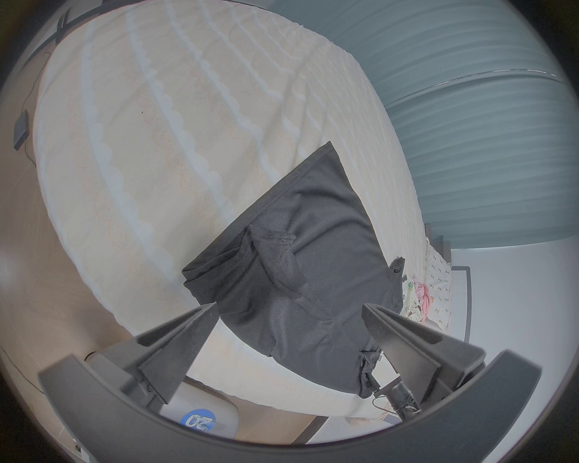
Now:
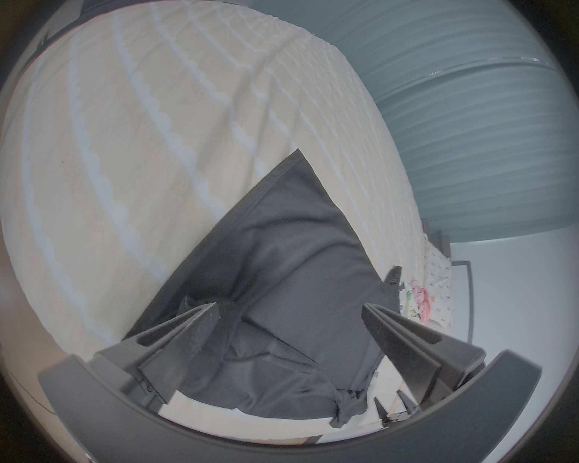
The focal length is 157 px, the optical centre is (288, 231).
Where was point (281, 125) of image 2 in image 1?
[314, 122]
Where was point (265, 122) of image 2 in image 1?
[304, 118]
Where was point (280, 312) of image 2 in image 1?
[312, 266]
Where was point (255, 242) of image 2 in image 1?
[299, 204]
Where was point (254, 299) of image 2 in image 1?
[297, 248]
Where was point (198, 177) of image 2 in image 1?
[261, 149]
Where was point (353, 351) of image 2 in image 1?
[363, 324]
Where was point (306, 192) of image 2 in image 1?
[333, 175]
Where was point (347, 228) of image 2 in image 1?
[362, 211]
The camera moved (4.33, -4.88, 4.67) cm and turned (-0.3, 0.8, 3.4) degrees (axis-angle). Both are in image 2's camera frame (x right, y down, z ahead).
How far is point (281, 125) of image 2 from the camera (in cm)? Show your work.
In image 1: (314, 122)
Lens distortion: too large to triangulate
Depth ≈ 20.6 cm
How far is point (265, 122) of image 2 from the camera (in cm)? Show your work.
In image 1: (304, 118)
Lens distortion: too large to triangulate
Depth ≈ 18.7 cm
